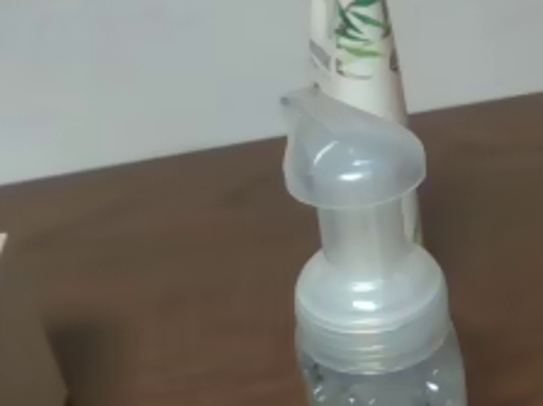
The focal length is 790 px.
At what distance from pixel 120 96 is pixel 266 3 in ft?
0.409

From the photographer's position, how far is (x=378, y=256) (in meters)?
0.192

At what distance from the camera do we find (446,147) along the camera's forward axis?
1.855 feet

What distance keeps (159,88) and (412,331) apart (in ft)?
1.372

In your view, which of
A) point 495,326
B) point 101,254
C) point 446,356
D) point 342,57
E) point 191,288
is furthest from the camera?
point 101,254

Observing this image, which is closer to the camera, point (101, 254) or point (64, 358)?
point (64, 358)

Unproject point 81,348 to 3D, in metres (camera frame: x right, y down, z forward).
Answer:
(-0.100, 0.078, 0.419)

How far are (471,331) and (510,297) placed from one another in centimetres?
3.5

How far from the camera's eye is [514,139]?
562mm

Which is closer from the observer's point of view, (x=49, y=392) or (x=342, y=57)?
(x=342, y=57)

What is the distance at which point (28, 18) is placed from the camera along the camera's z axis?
1.797ft

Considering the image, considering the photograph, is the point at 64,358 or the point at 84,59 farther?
the point at 84,59

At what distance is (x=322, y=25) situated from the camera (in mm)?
304

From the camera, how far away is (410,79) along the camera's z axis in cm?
60.0

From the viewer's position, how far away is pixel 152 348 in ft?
1.345

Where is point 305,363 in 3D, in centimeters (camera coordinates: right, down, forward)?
(0.9, 4.3, 21.0)

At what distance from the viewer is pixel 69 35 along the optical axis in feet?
1.822

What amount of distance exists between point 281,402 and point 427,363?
17.5 centimetres

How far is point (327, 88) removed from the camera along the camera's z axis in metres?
0.315

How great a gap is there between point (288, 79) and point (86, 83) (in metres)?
0.145

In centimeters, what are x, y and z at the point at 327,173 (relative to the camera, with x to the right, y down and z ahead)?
(1.3, -0.7, 18.4)

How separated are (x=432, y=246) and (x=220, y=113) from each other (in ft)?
0.693

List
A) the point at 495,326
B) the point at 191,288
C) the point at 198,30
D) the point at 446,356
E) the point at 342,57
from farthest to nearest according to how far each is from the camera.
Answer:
the point at 198,30, the point at 191,288, the point at 495,326, the point at 342,57, the point at 446,356
